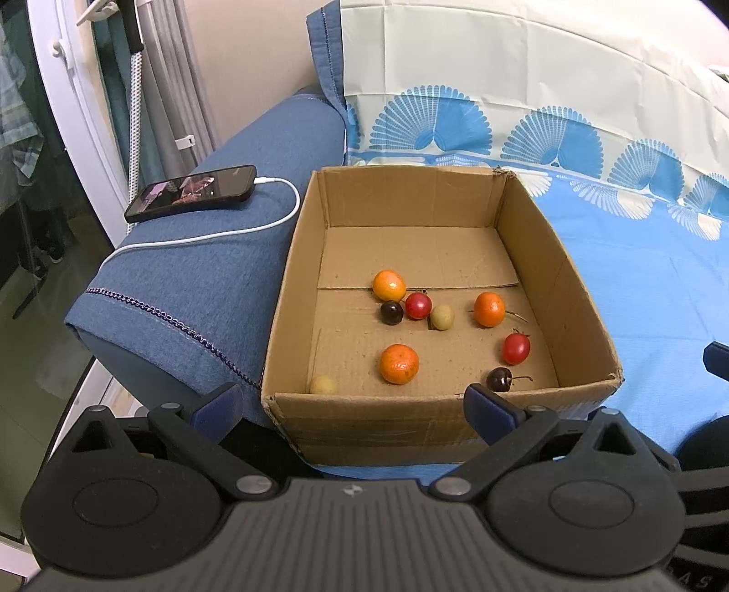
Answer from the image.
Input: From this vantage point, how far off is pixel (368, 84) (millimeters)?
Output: 612
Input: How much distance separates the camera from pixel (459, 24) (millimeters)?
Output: 498
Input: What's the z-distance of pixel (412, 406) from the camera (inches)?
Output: 8.4
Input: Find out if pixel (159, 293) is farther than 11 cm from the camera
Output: Yep.
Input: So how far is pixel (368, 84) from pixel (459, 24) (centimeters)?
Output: 24.8
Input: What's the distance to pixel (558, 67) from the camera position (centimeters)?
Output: 49.9
